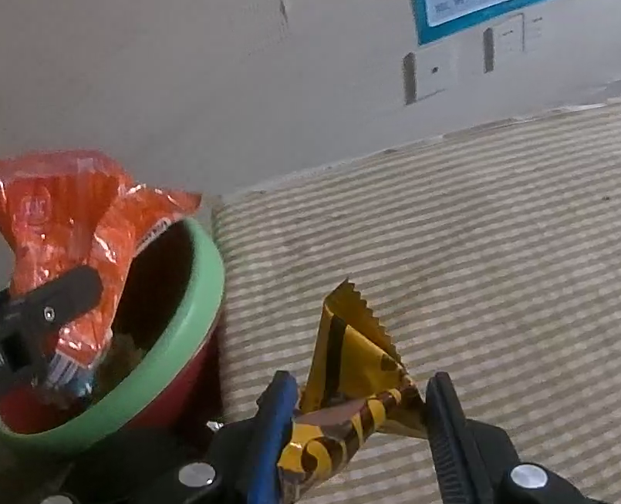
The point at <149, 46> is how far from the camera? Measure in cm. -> 47.3 cm.
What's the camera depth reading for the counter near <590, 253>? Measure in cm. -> 30.2 cm.
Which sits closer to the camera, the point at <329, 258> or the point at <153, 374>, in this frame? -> The point at <153, 374>.
